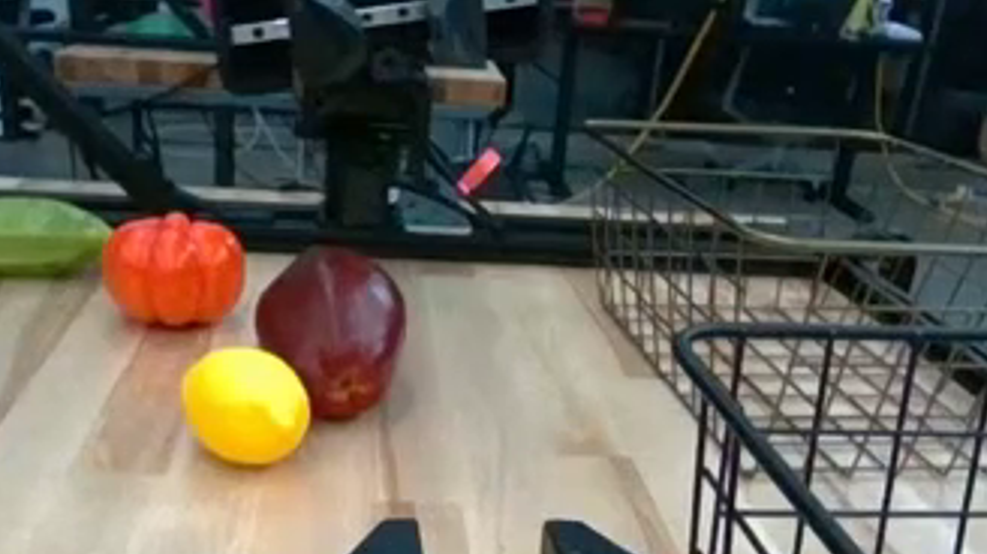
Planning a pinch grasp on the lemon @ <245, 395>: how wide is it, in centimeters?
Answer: around 5.5 centimeters
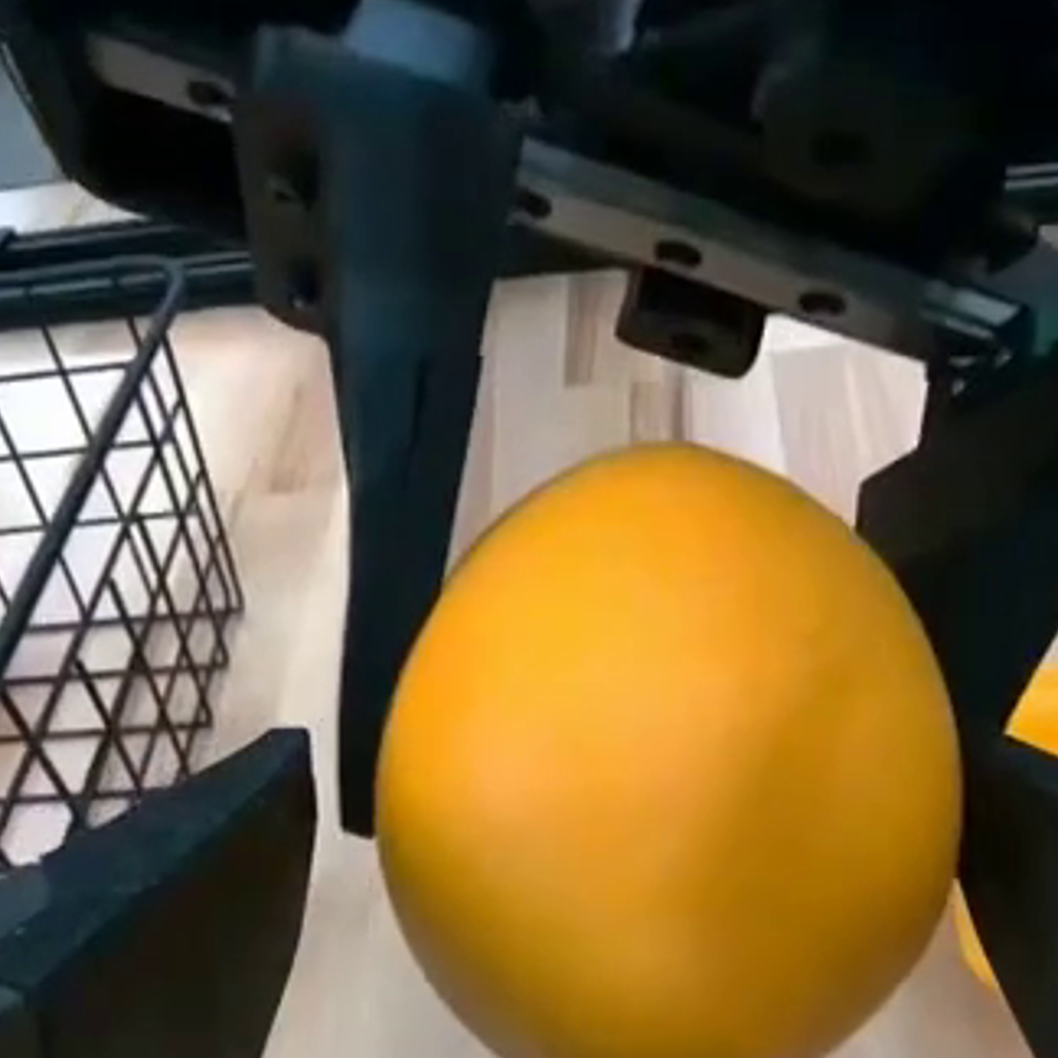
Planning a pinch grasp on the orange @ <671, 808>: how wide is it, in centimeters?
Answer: around 5.2 centimeters
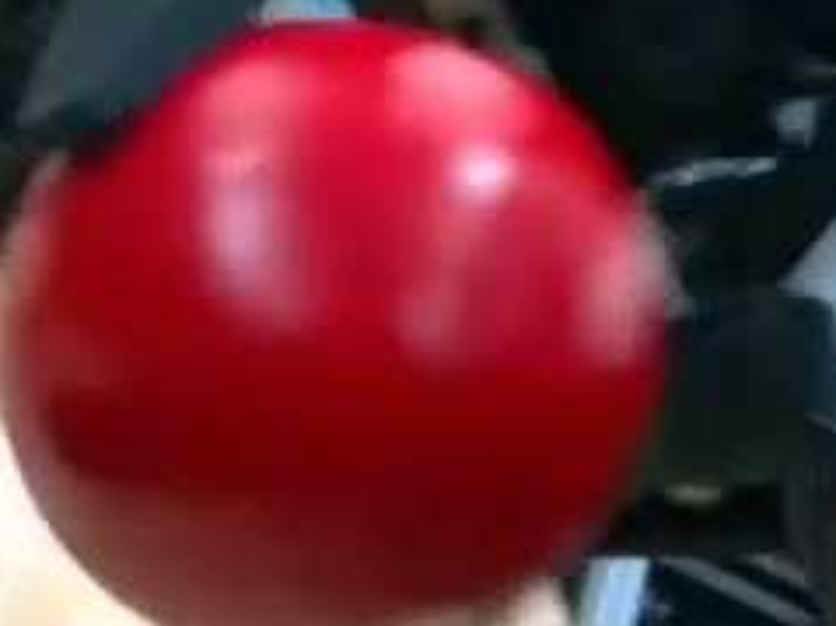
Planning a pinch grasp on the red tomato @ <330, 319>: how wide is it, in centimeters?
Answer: around 6.5 centimeters
